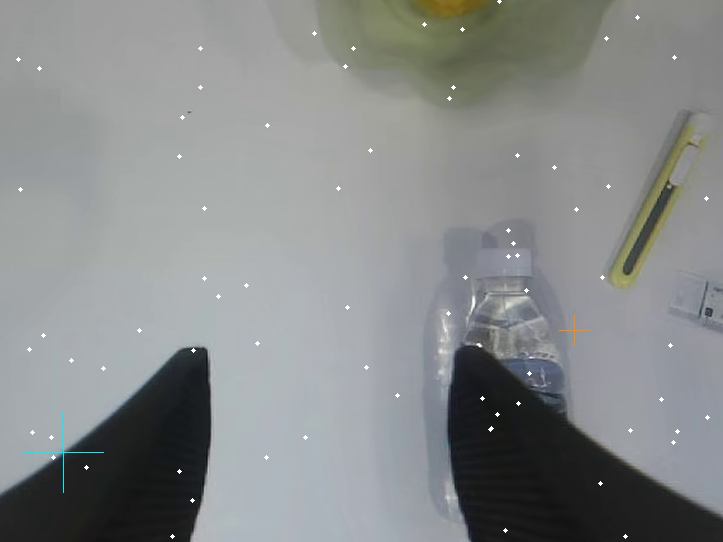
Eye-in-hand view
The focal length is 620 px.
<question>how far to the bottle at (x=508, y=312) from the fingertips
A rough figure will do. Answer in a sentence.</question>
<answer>The gap from the gripper tips to the bottle at (x=508, y=312) is around 275 millimetres.</answer>
